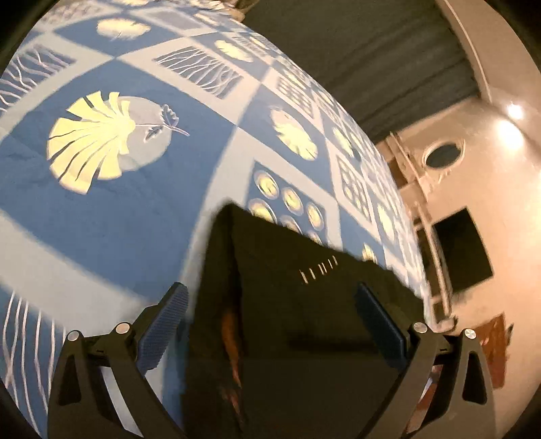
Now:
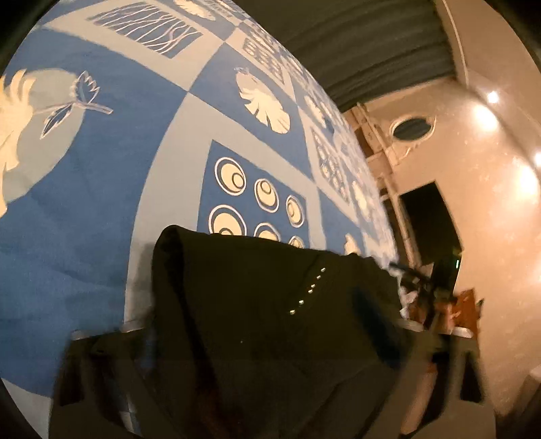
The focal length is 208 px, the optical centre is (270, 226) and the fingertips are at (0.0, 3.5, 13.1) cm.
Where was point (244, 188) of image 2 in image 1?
[276, 195]
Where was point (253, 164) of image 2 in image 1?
[284, 180]
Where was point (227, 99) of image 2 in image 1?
[264, 131]
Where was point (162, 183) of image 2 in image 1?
[222, 182]
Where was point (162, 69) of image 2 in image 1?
[216, 107]
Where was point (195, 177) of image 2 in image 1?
[242, 182]
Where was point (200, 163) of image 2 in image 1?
[245, 174]
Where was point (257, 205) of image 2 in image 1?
[286, 208]
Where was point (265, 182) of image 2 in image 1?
[293, 193]
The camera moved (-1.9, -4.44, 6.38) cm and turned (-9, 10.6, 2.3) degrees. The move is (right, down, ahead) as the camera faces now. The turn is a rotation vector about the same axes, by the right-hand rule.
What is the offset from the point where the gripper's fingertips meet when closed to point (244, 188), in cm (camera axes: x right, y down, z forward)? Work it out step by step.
Same point in image 1: (276, 195)
Lens distortion: small
Without the rotation = (276, 195) rotated by (9, -10.6, -2.3) degrees = (235, 160)
Shift in y = 160 − 188 = -28 px
Pixels from centre = 160 − 226 = -66 px
Depth = (focal length × move down − pixels from centre × move ahead) ÷ shift = (208 × (-4.44) − (-66) × 6.38) ÷ (-28) = (-923.52 − (-421.08)) ÷ (-28) = -502.44 ÷ (-28) = 17.9 cm
Right of the camera = (x − centre x) × depth ÷ focal length = (244 − 270) × 17.9 ÷ 208 = -2.2 cm
Down from the camera = (y − centre y) × depth ÷ focal length = (188 − 226) × 17.9 ÷ 208 = -3.3 cm
From the fingertips = (right, down, depth) − fingertips = (-2.2, -3.3, 17.9) − (0.0, 3.5, 13.1) = (-2.2, -6.8, 4.8) cm
Would the fingertips close on that exact spot? no
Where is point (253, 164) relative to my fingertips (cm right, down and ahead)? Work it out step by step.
Same point in image 1: (284, 180)
Lens distortion: small
Without the rotation = (284, 180) rotated by (9, -10.6, -2.3) degrees = (242, 144)
Shift in y = 144 − 164 = -20 px
Pixels from centre = 144 − 226 = -82 px
Depth = (focal length × move down − pixels from centre × move ahead) ÷ shift = (208 × (-4.44) − (-82) × 6.38) ÷ (-20) = (-923.52 − (-523.16)) ÷ (-20) = -400.36 ÷ (-20) = 20.0 cm
Right of the camera ≈ -1.7 cm
Down from the camera ≈ -6.2 cm
From the fingertips = (right, down, depth) − fingertips = (-1.7, -6.2, 20.0) − (0.0, 3.5, 13.1) = (-1.7, -9.7, 6.9) cm
Would the fingertips close on that exact spot? no
